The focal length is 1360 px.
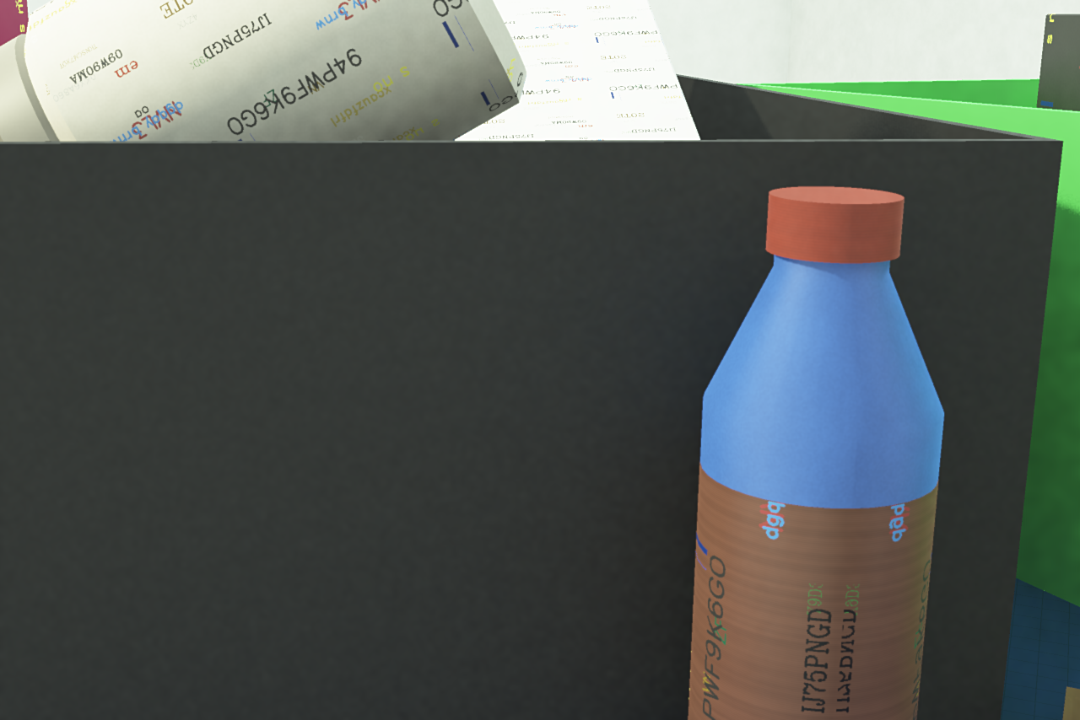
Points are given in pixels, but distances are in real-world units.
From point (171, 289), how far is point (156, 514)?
57 mm

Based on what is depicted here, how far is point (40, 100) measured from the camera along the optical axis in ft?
1.17

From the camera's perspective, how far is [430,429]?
0.34 metres

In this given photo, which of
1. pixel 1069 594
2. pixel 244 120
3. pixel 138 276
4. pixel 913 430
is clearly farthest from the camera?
pixel 1069 594

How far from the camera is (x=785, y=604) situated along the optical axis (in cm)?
30.5

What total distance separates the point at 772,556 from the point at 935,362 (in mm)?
89

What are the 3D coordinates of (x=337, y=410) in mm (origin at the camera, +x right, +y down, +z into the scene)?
(-50, 12, 335)

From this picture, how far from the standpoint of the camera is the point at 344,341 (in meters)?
0.33

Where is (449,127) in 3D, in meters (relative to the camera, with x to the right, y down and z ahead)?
(-0.025, -0.065, 0.380)

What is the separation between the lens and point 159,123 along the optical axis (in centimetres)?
35.1

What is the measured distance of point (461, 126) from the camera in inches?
15.10

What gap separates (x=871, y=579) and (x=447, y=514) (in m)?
0.11

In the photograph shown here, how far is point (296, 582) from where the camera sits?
345 mm

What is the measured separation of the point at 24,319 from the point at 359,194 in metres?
0.08

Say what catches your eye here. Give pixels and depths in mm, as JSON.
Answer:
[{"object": "bottle", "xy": [818, 480], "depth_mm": 296}]

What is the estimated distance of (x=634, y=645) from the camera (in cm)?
36.6

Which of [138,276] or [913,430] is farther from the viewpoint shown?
[138,276]

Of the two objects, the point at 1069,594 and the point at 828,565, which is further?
the point at 1069,594
